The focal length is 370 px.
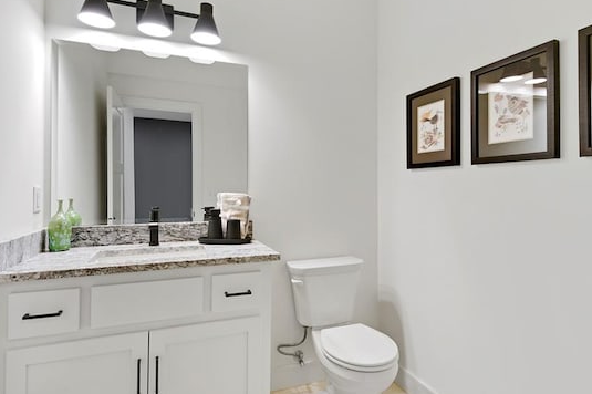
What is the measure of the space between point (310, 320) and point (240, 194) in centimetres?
81

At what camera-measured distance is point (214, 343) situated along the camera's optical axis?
158 centimetres

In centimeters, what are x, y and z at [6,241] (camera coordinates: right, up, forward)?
(-102, -16, 135)

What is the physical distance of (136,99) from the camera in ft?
6.59

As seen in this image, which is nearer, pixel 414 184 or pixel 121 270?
pixel 121 270

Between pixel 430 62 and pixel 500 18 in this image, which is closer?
pixel 500 18

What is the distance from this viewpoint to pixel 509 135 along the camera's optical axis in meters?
1.53

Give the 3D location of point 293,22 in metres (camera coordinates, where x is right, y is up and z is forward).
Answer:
(-0.01, 1.08, 2.26)

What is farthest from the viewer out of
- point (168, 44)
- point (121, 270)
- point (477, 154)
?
point (168, 44)

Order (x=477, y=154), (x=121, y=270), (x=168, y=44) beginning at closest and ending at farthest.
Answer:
(x=121, y=270), (x=477, y=154), (x=168, y=44)

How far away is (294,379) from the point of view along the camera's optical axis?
2.30 metres

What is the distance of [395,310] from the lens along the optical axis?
2.32 meters

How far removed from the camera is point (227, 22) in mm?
2125

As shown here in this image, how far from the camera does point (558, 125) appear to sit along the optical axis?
4.38ft

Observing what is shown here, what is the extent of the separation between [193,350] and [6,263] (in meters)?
0.74

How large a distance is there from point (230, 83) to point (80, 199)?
1.00 metres

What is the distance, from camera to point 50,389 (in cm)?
139

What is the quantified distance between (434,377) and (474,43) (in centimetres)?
173

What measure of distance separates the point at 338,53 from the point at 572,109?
1434 millimetres

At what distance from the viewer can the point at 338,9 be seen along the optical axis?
7.73 ft

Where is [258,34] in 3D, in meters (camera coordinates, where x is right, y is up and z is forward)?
(-0.22, 0.97, 2.18)

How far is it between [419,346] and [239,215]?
1263mm

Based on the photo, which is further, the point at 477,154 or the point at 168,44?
the point at 168,44
